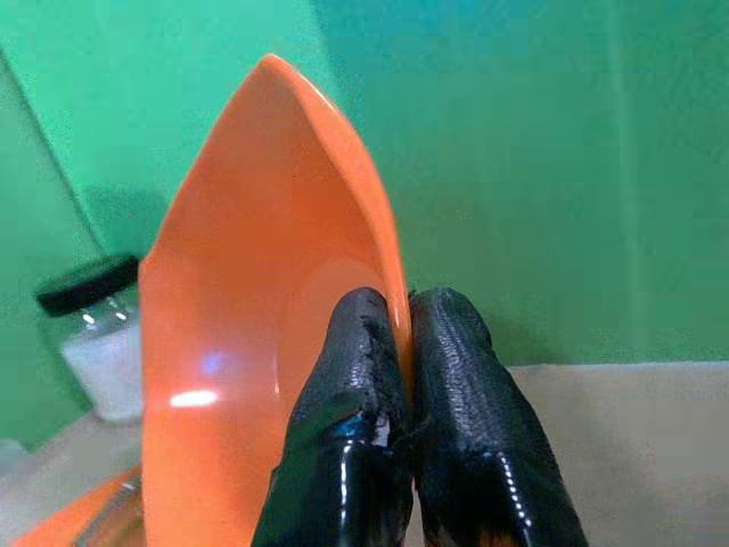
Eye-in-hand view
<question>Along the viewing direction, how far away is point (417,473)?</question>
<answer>66mm.</answer>
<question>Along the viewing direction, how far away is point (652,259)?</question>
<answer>305mm.</answer>
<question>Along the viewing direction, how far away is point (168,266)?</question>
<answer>211mm.</answer>
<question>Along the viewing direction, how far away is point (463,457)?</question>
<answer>60mm.</answer>
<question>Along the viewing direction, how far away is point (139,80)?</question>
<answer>416mm.</answer>
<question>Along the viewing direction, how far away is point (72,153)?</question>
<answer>494mm.</answer>
